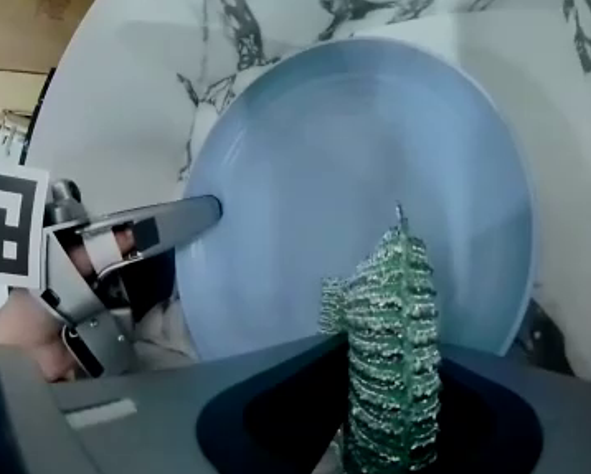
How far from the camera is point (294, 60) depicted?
6.06 inches

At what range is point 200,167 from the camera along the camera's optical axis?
0.714 ft

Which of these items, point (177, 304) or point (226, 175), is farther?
point (177, 304)

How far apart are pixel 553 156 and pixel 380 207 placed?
10.6 cm

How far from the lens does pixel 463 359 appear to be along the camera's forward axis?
66 millimetres

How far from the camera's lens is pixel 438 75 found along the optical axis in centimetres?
9.6

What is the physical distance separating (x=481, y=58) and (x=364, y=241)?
0.146 m

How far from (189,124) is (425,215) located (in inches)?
12.21

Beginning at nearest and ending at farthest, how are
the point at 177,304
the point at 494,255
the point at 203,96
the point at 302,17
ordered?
the point at 494,255
the point at 302,17
the point at 177,304
the point at 203,96

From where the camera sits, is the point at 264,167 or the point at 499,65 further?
the point at 264,167

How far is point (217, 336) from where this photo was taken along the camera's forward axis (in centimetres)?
20.0

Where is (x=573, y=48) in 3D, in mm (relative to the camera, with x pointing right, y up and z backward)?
(163, 120, -64)

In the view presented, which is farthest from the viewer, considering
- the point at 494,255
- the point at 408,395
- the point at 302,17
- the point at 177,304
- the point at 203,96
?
the point at 203,96

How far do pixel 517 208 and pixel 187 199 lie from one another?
223mm

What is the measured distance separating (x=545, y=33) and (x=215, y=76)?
0.336 m

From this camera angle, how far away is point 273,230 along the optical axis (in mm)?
193

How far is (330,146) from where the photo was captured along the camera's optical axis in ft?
0.537

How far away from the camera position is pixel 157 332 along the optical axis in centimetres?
29.3

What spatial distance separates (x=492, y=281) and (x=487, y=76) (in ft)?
0.417

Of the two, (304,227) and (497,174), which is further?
(304,227)

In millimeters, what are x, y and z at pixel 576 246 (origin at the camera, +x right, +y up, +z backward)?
(136, -9, -73)

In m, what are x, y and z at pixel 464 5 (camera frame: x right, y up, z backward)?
(0.107, 0.167, -0.105)

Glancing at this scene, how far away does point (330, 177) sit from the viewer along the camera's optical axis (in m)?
0.164
